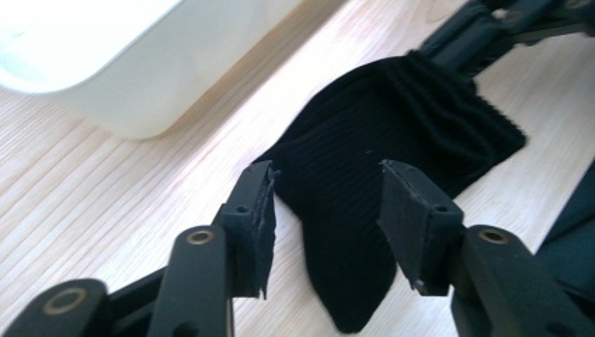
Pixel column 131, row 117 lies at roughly 15.5 centimeters from the camera.
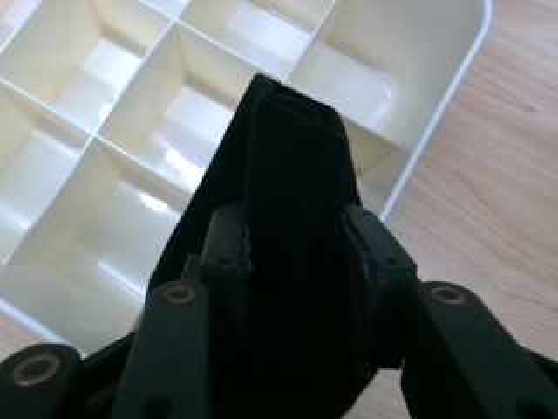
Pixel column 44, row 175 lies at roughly 19.7 centimeters from the camera.
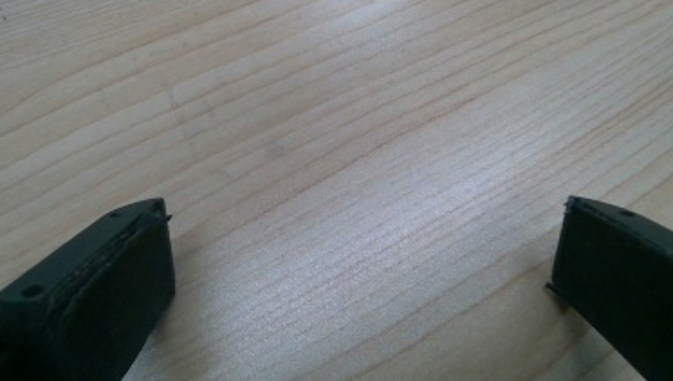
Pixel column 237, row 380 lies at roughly 8.7 centimeters from the camera.
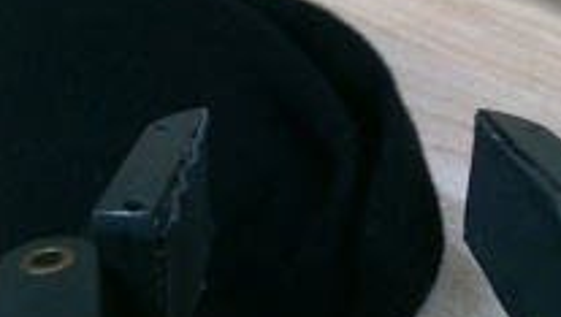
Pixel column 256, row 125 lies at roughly 11.2 centimeters from the camera.
